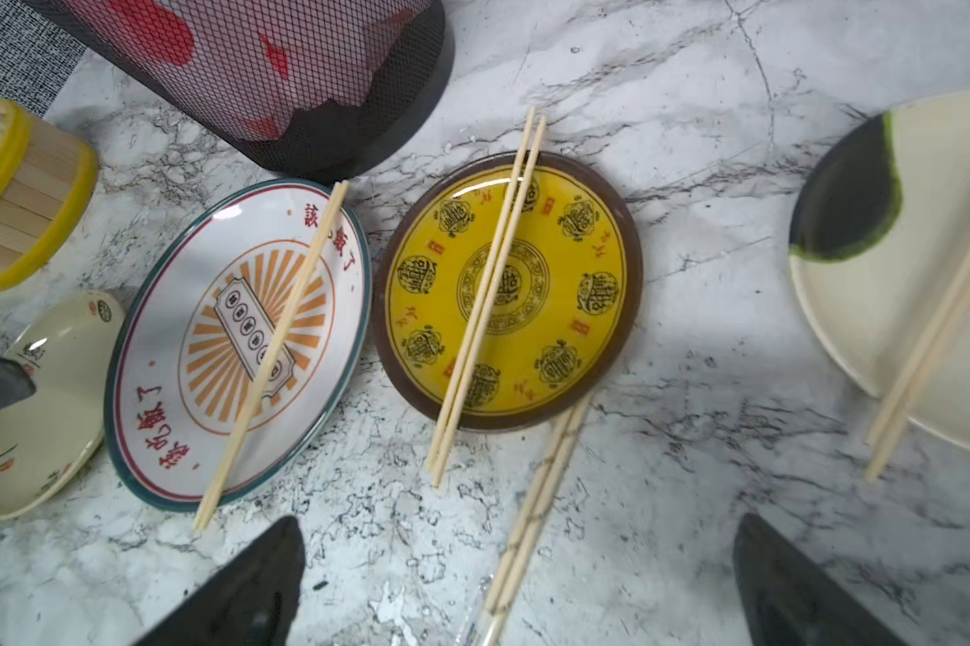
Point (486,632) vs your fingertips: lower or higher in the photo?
lower
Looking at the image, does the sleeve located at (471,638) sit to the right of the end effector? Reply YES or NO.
NO
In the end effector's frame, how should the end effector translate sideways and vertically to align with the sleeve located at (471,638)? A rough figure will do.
left 0.02 m, down 0.13 m
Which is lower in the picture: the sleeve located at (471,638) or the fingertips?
the sleeve located at (471,638)
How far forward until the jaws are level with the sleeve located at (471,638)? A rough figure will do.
around 0.05 m
